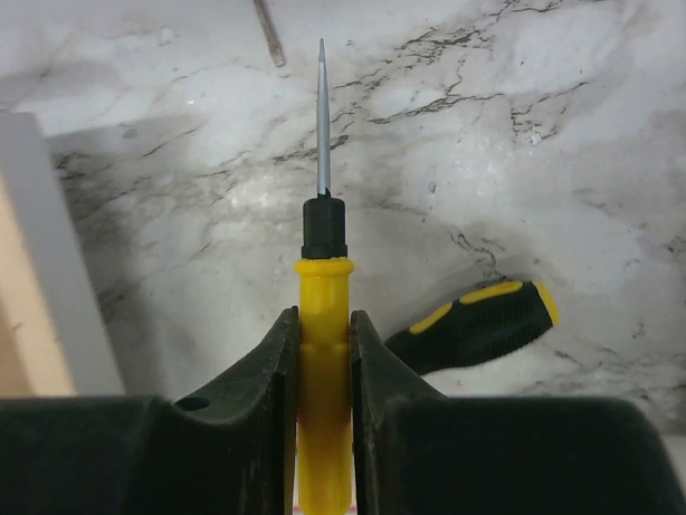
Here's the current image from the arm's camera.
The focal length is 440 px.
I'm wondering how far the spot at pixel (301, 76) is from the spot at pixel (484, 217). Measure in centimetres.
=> Looks like 8.7 cm.
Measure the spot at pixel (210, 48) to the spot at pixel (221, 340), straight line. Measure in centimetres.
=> approx 11.8 cm
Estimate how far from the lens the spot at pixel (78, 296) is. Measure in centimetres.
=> Its depth is about 14.6 cm.
